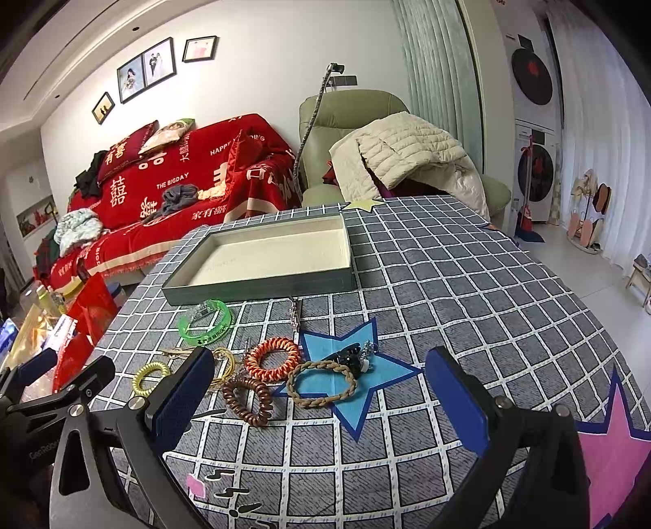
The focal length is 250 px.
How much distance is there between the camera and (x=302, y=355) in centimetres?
24.6

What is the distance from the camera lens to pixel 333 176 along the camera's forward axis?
1.079 meters

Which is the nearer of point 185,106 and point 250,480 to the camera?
point 250,480

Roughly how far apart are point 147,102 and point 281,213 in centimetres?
217.7

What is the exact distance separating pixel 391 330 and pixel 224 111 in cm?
207.4

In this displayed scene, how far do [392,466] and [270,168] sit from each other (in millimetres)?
1197

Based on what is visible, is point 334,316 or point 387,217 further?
point 387,217

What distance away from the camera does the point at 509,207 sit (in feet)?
4.081

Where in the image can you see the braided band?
(322, 389)

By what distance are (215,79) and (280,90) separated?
1.903ft

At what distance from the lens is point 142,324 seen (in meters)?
0.322

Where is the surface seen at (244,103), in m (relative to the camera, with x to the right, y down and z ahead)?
(-0.575, -1.357, 1.546)

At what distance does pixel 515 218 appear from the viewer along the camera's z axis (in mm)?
1385

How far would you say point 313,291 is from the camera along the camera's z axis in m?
0.325

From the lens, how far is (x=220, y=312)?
324mm

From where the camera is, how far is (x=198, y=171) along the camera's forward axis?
154.7 centimetres

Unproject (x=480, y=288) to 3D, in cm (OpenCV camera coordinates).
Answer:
(21.4, 1.4, 28.2)

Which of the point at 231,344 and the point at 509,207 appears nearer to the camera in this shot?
the point at 231,344
